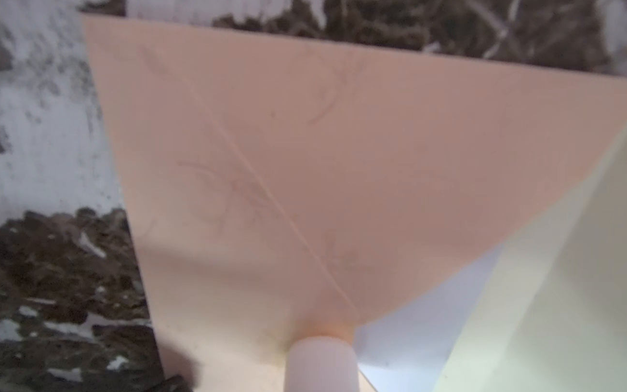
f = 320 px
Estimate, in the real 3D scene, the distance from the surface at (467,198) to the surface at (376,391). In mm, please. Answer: Just about 73mm.
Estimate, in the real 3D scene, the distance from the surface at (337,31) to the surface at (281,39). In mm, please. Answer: Just about 11mm.
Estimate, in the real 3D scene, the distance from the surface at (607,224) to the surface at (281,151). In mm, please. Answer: Just about 84mm.
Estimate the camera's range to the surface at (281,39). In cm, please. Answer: Estimated at 6.4cm.
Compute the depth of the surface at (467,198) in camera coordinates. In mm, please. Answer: It's about 78mm away.
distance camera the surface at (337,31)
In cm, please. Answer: About 6.4cm.
